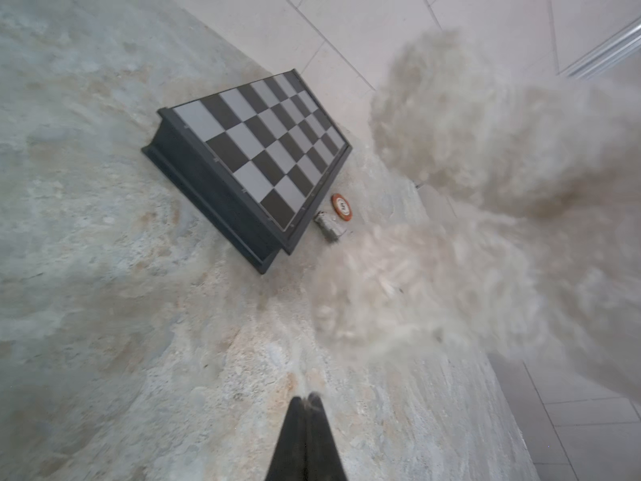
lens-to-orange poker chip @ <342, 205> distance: 15 inches
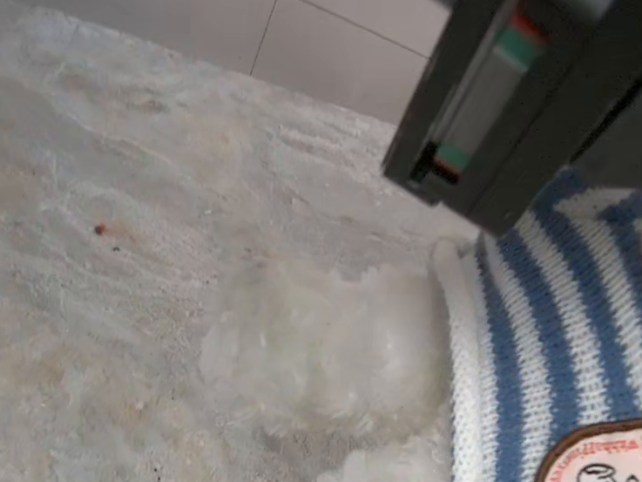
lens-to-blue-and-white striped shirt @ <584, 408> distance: 5 inches
